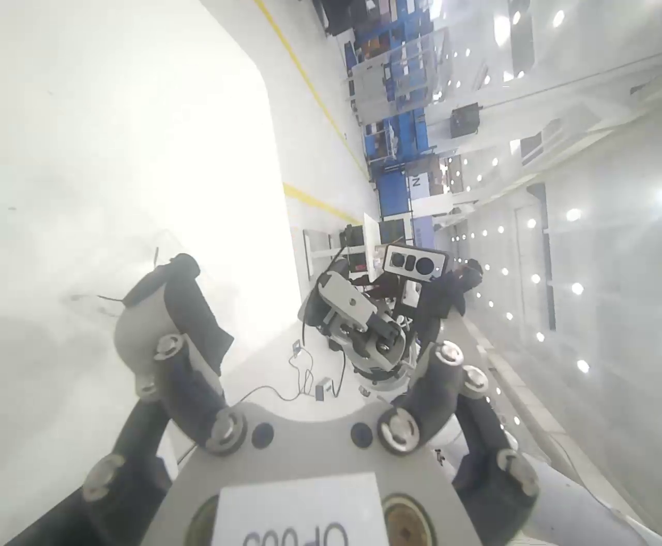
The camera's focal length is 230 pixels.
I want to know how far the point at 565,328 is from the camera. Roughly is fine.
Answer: roughly 166 in
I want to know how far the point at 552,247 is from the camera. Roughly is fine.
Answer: roughly 177 in
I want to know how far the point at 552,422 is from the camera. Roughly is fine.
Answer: roughly 159 in
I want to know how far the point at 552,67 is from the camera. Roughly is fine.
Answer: roughly 153 in
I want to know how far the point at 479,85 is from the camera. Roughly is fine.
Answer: roughly 180 in
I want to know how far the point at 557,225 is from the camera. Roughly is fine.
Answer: roughly 173 in
